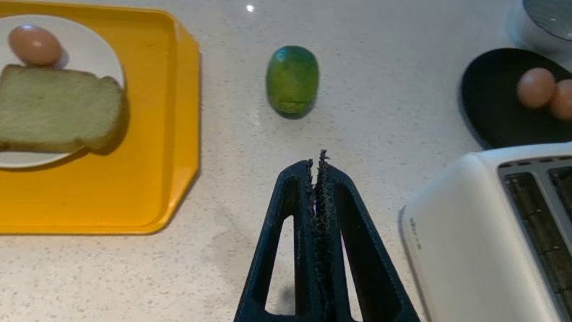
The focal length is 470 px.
<question>Looking at this photo, is the small grey-white bowl @ (557, 12) or the white toaster @ (547, 280) farther from where the picture was taken?</question>
<answer>small grey-white bowl</answer>
<question>What depth would a depth sensor at the camera report for the lime @ (292, 79) (cm)? Leave out the unit.</question>
<answer>52.3</answer>
<question>Find the difference in distance from the camera, the black plate @ (497, 112) versus the tray @ (21, 201). Measure in cm. Leave out the unit.</question>
<answer>18.0</answer>
<question>what's the gap in depth from point (462, 285) to point (447, 13)
Measure in cm. Leave out the unit.</question>
<answer>31.8</answer>
